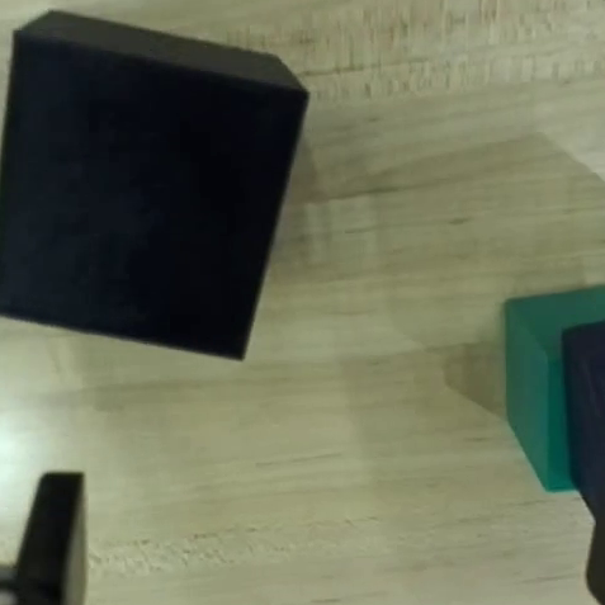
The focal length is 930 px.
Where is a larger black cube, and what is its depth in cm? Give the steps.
Position in the image: (150, 137)
Edges: (1, 158), (279, 210)
Size in pixels = √((279 - 1)² + (210 - 158)²) = 283 px
Actual size ≈ 6.5 cm
Distance from the camera = focal length × actual size / size in pixels = 930 × 6.5 / 283 = 21.4 cm
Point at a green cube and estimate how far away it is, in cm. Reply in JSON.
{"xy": [539, 397], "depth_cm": 26.6}
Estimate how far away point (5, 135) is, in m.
0.210
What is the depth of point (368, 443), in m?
0.319
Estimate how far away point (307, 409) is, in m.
0.314
